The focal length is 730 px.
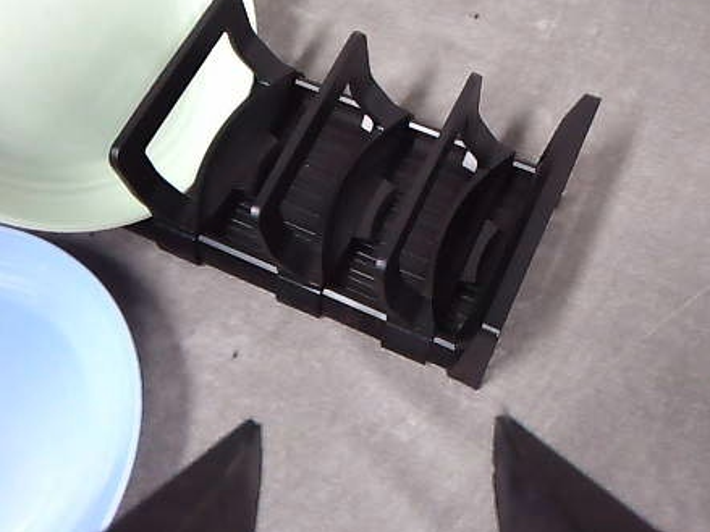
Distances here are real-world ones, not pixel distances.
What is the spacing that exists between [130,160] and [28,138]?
5.7cm

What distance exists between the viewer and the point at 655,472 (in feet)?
1.05

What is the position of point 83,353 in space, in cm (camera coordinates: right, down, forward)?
(-12.6, 4.1, 34.4)

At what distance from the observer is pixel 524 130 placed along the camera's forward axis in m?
0.40

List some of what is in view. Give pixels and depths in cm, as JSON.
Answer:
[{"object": "green plate", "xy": [4, 28], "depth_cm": 33.3}]

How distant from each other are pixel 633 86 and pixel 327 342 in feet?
0.72

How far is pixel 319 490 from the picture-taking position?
1.071ft

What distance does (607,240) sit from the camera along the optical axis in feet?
1.20

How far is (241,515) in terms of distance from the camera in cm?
10.7

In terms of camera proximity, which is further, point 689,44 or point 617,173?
point 689,44

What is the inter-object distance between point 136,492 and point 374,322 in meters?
0.13

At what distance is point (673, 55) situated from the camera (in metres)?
0.41

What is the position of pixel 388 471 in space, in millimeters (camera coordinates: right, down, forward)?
(15, 93, 328)

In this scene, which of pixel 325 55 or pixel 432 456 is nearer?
pixel 432 456

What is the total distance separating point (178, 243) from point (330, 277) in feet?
0.26

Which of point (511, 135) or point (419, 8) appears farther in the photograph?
point (419, 8)

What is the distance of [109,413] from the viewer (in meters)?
0.33

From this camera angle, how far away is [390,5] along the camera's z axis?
1.424 ft
